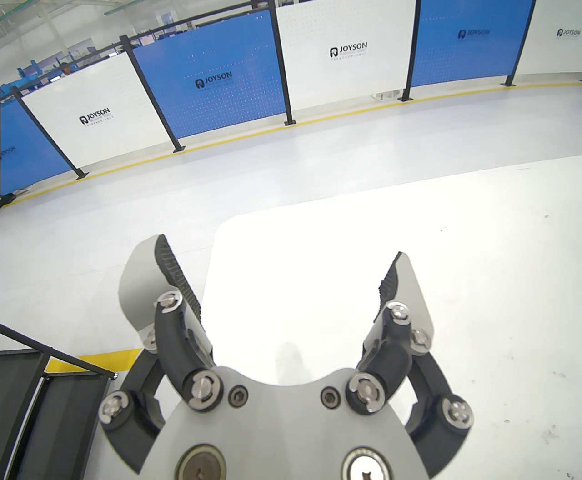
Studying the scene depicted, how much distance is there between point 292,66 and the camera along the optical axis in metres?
2.228

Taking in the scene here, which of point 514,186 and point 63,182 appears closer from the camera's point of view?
point 514,186

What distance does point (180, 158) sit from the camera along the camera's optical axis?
2545 mm

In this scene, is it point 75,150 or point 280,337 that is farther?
point 75,150

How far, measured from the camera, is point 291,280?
0.998 feet

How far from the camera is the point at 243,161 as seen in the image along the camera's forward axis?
2.225 metres

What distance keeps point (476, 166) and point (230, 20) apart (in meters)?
2.496

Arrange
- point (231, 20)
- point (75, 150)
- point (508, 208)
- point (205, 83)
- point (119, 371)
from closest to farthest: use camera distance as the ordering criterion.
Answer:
point (508, 208), point (119, 371), point (231, 20), point (205, 83), point (75, 150)

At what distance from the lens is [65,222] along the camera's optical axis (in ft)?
6.756

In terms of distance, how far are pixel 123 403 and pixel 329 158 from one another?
2152 mm

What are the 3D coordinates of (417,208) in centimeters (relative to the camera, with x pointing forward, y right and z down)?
(35.8, 22.5, -6.2)

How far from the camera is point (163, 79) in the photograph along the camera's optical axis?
7.098 ft

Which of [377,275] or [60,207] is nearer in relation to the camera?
[377,275]

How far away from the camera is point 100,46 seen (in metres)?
2.026

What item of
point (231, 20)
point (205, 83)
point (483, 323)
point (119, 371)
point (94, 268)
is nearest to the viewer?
point (483, 323)

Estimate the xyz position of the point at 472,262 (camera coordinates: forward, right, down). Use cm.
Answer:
(28.3, 25.6, 2.2)

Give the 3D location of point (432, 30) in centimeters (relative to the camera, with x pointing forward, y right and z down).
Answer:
(208.5, 158.3, -230.0)

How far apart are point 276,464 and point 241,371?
20.6 cm

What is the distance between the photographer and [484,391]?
188 millimetres

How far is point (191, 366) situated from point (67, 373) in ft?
4.576

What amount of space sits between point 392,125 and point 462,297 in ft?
8.293

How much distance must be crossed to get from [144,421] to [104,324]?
5.203 ft

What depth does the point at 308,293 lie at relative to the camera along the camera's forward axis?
28.7 cm
